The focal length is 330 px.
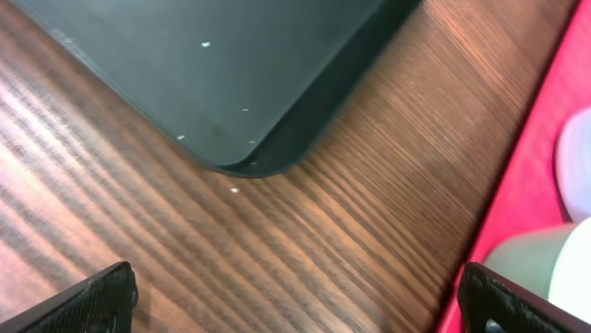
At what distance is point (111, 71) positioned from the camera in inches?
4.80

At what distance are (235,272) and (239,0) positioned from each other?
4.54 inches

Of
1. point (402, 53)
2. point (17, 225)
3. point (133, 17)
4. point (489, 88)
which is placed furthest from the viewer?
point (489, 88)

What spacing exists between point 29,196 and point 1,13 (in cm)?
6.3

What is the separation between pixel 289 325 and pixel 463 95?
161 millimetres

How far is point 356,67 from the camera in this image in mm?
167

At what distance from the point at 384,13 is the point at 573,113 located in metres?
0.169

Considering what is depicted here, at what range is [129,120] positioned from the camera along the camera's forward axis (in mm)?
122

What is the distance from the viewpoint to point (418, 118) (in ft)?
0.587

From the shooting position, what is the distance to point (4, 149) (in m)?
0.106

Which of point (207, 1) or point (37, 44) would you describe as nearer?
point (37, 44)

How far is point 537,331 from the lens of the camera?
0.214ft

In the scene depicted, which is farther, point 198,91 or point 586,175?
point 586,175

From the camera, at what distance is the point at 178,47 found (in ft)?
0.437

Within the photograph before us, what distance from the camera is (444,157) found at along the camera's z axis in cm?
18.2

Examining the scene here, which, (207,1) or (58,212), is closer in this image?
(58,212)

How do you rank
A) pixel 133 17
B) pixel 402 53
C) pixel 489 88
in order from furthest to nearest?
pixel 489 88, pixel 402 53, pixel 133 17

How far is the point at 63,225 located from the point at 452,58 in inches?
8.34

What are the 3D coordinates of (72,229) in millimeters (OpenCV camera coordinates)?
(-73, 21, 110)

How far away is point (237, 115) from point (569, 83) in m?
0.254

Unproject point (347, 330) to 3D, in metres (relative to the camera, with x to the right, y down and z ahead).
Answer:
(0.022, 0.069, 0.141)

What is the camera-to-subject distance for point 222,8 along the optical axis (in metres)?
0.143

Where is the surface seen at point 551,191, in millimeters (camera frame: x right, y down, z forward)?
(165, 16, 210)
